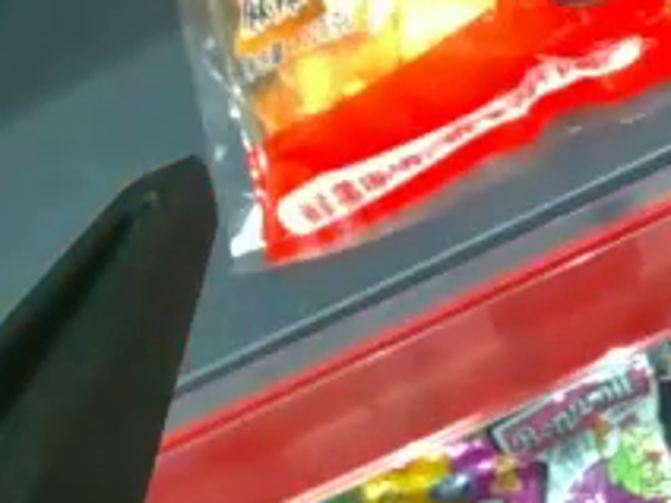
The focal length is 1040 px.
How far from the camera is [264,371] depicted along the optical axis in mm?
277

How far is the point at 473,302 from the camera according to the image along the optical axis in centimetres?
26.1

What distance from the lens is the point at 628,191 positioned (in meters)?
0.249

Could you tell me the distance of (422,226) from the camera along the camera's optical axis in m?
0.274

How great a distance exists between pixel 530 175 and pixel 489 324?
0.040 m

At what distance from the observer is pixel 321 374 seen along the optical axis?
0.273 m

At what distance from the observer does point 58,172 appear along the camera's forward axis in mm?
353

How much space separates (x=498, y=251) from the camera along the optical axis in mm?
260

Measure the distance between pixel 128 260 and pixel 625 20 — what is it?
0.178 metres

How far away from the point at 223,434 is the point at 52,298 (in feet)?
0.613

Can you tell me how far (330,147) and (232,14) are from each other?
44 mm

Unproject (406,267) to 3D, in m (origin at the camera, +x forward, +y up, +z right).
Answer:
(0.272, -0.004, 0.019)

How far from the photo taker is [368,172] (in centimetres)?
27.8

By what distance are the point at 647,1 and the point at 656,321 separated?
0.082 meters

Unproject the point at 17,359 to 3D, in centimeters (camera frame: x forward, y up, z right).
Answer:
(9.6, -0.9, -2.6)

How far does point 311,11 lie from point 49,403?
0.188 m

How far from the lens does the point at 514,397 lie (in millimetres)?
275

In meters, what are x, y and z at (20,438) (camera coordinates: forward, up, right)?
(0.090, -0.015, -0.024)
